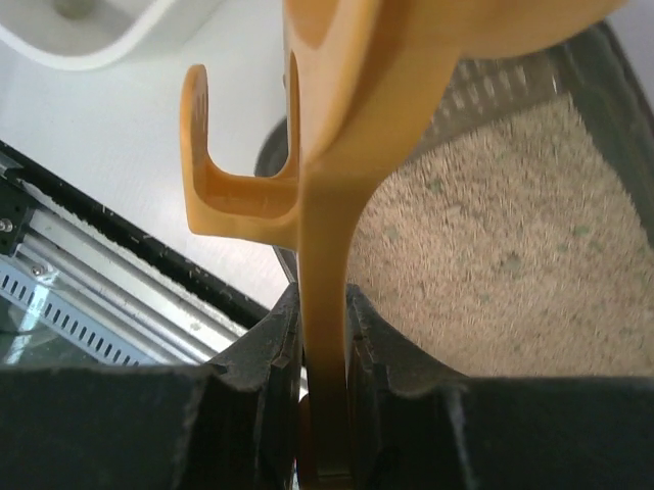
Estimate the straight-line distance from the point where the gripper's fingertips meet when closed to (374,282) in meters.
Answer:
0.194

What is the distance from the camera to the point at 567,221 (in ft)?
1.006

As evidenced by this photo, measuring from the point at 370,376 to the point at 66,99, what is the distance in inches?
16.43

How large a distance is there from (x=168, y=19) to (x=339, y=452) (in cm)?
28.5

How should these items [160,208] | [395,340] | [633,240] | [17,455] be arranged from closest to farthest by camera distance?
[17,455], [395,340], [633,240], [160,208]

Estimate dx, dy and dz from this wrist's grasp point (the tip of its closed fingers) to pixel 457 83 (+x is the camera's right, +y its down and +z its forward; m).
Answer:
(0.083, -0.120, 0.104)

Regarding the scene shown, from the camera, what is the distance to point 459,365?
1.147ft

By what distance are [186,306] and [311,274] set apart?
343mm

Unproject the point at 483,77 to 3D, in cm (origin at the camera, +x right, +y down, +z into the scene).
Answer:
(9.7, -10.6, 25.1)

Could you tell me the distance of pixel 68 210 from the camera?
1.283 feet

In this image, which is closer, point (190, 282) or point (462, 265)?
point (462, 265)

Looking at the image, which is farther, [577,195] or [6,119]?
[6,119]

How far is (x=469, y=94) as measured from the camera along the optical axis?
0.254 meters

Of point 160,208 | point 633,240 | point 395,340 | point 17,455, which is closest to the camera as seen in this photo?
point 17,455

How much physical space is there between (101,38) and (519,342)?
1.456ft

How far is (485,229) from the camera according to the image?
1.036 feet

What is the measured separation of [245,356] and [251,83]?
1.005 ft

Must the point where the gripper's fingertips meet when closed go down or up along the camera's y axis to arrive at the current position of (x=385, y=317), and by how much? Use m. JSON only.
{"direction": "down", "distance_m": 0.047}

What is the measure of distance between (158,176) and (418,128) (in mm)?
353

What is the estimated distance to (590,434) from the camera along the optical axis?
0.103 feet

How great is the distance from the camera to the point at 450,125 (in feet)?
0.858

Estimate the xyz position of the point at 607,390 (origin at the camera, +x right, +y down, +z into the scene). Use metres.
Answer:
(0.024, 0.012, 0.034)

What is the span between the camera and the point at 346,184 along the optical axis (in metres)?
0.075

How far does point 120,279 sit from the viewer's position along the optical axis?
1.310 ft

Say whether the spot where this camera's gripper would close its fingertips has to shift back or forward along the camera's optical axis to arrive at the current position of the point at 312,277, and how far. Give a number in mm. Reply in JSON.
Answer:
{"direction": "back", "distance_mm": 62}

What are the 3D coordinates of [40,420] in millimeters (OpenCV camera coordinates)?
(-23, 14, 31)

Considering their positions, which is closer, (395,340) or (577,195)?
(395,340)
